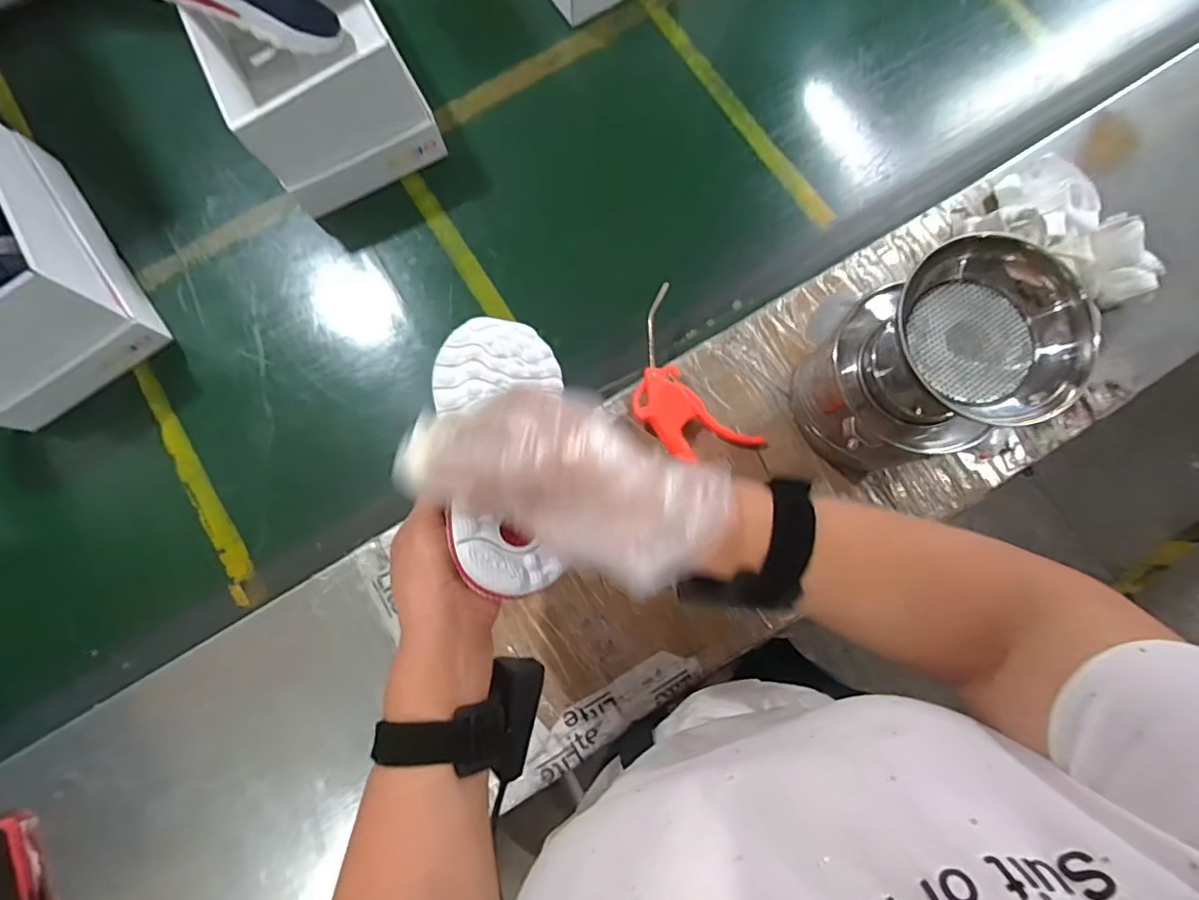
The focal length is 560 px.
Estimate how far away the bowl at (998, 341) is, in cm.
36.6
